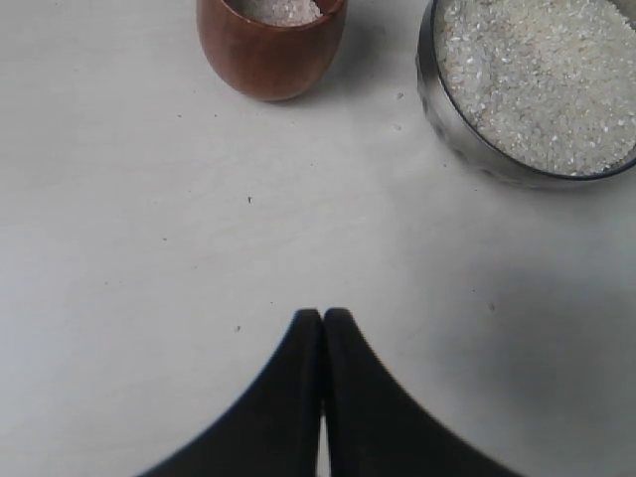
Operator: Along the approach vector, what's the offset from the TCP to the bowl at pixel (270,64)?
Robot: Estimated 14.5 centimeters.
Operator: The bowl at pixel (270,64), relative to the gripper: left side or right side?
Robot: Should be left.
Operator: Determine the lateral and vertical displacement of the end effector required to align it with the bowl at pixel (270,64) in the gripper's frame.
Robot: Shift 2.4 centimeters left and 5.8 centimeters up.
